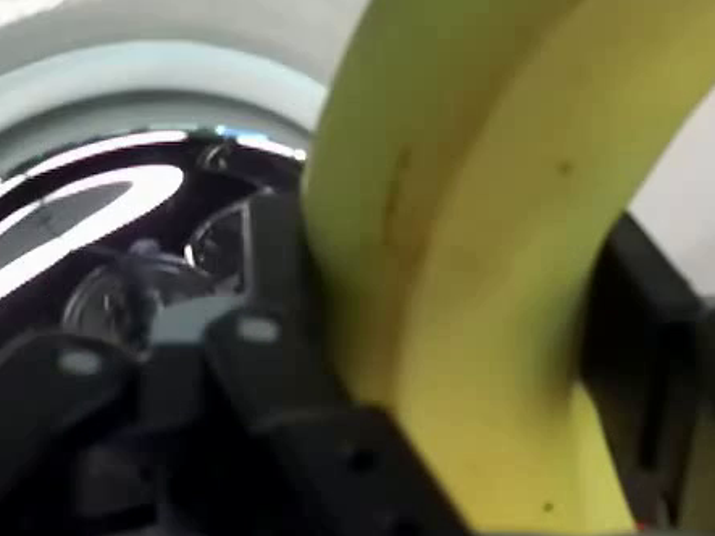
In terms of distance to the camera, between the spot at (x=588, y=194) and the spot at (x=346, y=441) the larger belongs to the spot at (x=588, y=194).
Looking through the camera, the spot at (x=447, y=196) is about 140mm away.
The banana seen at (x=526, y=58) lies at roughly 134mm from the camera.
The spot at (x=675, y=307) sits 140mm from the camera.
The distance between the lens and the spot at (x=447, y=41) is 139mm.
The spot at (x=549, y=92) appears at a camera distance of 135mm.
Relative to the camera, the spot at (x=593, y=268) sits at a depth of 152mm.
